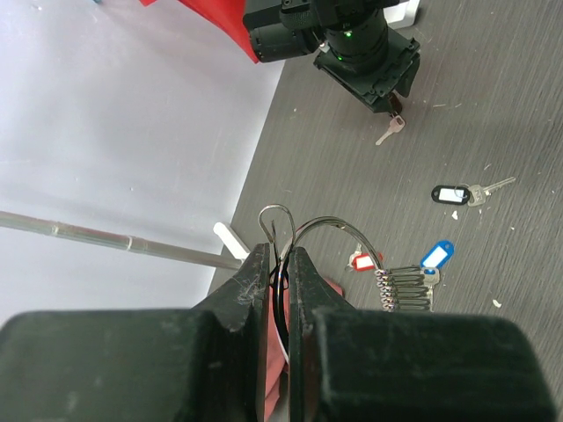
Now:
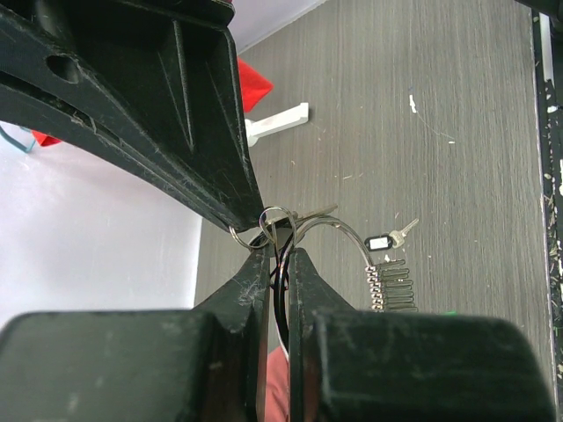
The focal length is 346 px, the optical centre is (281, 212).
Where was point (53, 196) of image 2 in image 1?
[117, 58]
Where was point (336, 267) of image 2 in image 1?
[390, 210]
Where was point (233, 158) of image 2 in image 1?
moved
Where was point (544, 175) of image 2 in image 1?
out of view
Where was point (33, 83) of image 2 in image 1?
moved
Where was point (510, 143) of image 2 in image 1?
out of view
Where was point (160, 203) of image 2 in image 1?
[225, 94]
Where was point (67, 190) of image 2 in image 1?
[132, 55]
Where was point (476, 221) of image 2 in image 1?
out of view
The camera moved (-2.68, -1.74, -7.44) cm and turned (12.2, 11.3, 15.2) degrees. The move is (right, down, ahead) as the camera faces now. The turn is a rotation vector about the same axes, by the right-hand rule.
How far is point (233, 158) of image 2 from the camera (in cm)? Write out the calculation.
Same point in image 1: it moved, so can't triangulate
Depth ≈ 13.5 cm
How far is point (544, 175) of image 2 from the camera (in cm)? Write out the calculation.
Same point in image 1: out of view, so can't triangulate
Depth ≈ 38.8 cm
